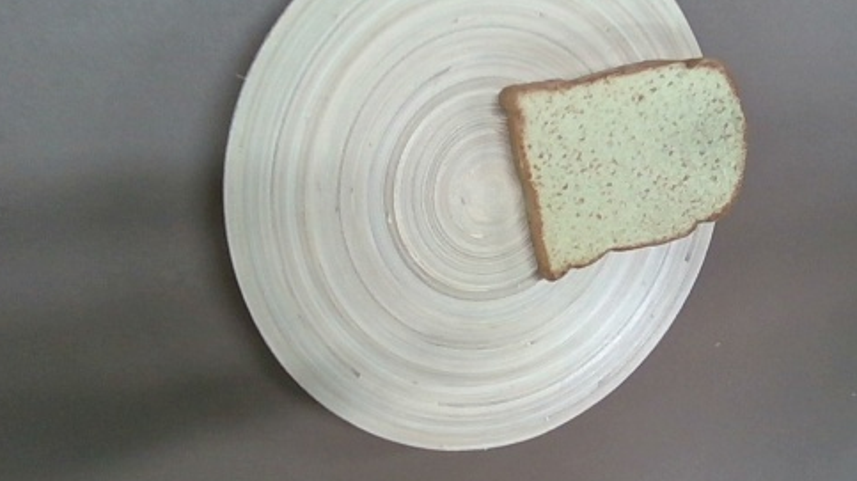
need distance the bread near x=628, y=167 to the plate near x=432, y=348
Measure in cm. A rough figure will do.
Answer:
16
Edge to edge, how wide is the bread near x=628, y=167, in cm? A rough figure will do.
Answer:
14
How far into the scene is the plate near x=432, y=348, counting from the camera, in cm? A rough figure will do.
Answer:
40
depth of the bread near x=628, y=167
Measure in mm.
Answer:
411
